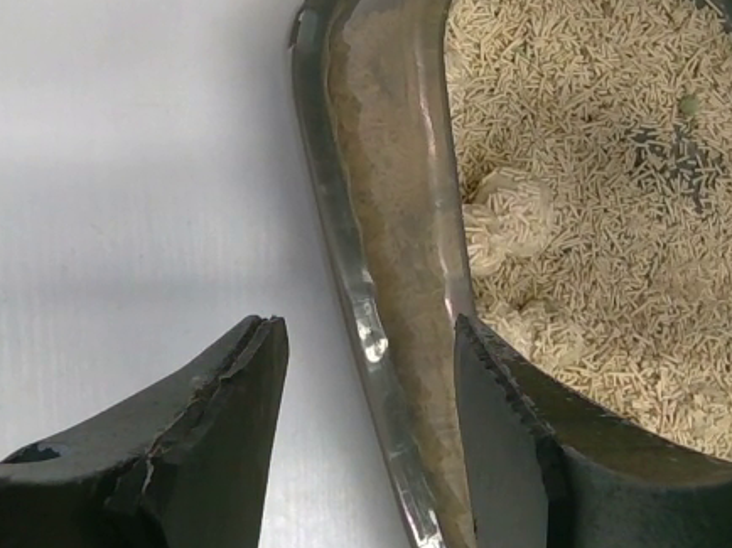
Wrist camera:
Prompt: How far away from the viewer does pixel column 729, row 300 sit?
Response: roughly 30.6 centimeters

Prompt: how far away is pixel column 535, row 280 from the camera in this shot
Response: roughly 28.0 centimeters

Prompt: Please report the distance between the lens and pixel column 462, row 41.
Response: roughly 27.9 centimeters

Prompt: I need the actual distance from pixel column 535, row 280 to pixel column 462, row 41, not the on-screen one.
Response: roughly 10.7 centimeters

Prompt: Is it more than 50 centimeters from the camera to pixel column 328, row 408? Return a boolean.
Response: false

Prompt: From where this photo was taken, how far away is pixel column 260, row 125?
Response: roughly 27.0 centimeters

